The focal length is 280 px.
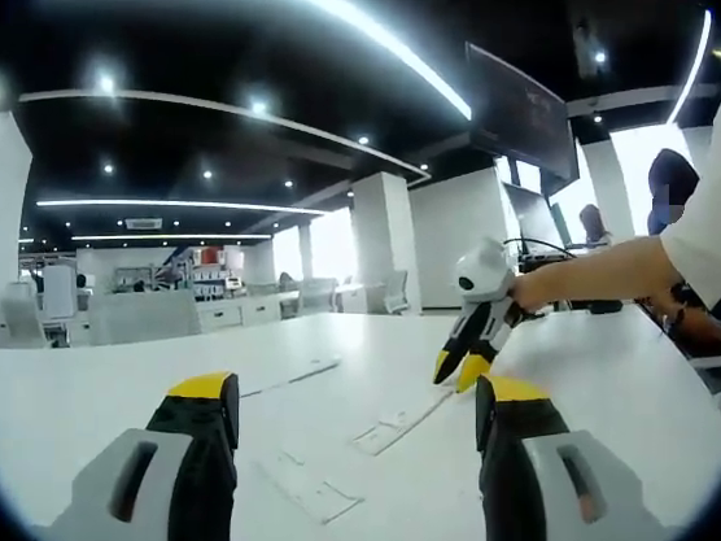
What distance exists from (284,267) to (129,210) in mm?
3641

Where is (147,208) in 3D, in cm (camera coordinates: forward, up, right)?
(411.6, 120.9, -422.3)

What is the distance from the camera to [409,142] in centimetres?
382.5

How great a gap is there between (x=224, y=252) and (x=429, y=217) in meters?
4.26

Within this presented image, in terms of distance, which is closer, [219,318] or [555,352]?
[555,352]

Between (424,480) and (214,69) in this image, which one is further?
(214,69)

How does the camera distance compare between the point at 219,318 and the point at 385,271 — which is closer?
the point at 219,318

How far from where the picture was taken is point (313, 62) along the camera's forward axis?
2.05 meters

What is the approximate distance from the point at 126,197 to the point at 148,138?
1940mm

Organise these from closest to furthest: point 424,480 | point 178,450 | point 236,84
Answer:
point 178,450 → point 424,480 → point 236,84

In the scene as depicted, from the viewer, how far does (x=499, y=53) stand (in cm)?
190.4

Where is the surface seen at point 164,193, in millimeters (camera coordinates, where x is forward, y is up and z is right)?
(3804, 1337, -3475)

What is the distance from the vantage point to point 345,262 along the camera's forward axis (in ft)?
18.93

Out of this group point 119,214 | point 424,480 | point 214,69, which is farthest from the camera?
point 119,214

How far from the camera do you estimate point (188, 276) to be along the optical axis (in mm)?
4893

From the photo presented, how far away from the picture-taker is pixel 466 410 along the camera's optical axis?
0.26 m

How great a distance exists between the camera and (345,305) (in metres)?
3.29

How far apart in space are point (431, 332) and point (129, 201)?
17.596 ft

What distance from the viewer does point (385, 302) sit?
148.88 inches

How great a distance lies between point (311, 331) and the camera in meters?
0.84

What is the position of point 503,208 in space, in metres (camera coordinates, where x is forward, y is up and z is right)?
(4.274, 1.078, 2.530)

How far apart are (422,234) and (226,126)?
407.0cm

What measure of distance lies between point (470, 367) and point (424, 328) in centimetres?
42.5
